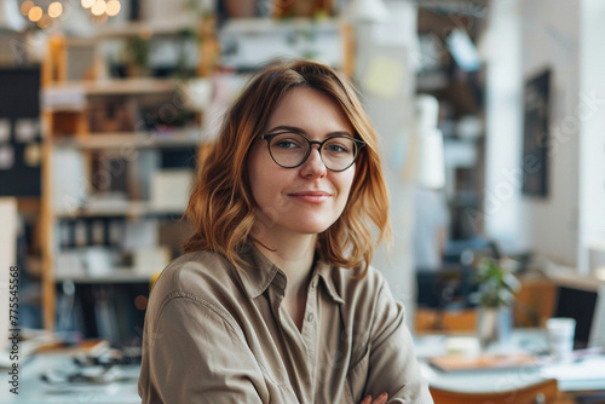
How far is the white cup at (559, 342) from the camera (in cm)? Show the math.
Edges: (563, 317), (562, 362)
Actual span ≈ 17.2 cm
Span in the image = √((563 - 562)² + (362 - 317)²) = 45 px
Focal length ≈ 670 px
Depth = focal length × actual span / span in the image = 670 × 17.2 / 45 = 256.1 cm
